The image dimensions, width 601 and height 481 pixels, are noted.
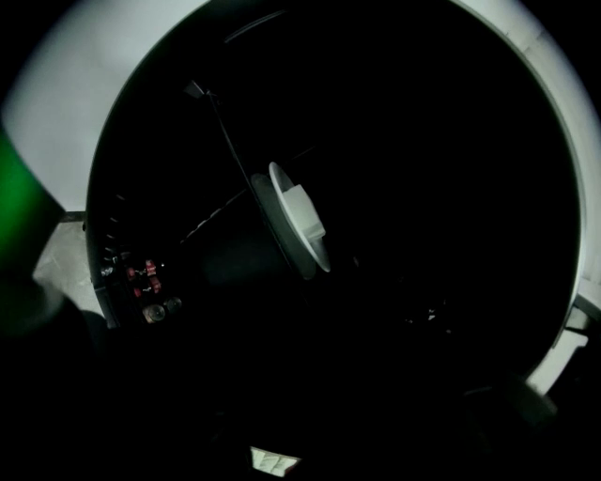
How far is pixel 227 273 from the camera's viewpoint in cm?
36.0

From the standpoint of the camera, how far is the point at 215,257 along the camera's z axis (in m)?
0.370

